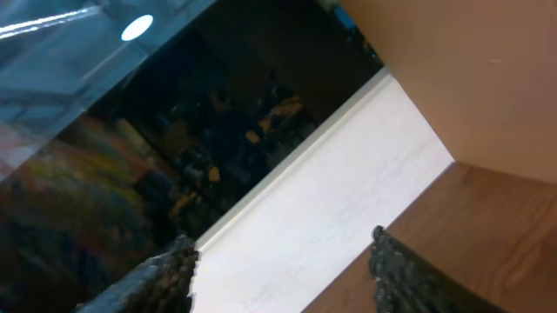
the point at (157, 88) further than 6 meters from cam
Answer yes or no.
no
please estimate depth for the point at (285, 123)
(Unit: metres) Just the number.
2.87
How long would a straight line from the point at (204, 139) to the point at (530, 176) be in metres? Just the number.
2.48
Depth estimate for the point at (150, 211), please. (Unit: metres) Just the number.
2.71
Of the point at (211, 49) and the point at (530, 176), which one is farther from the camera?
point at (211, 49)
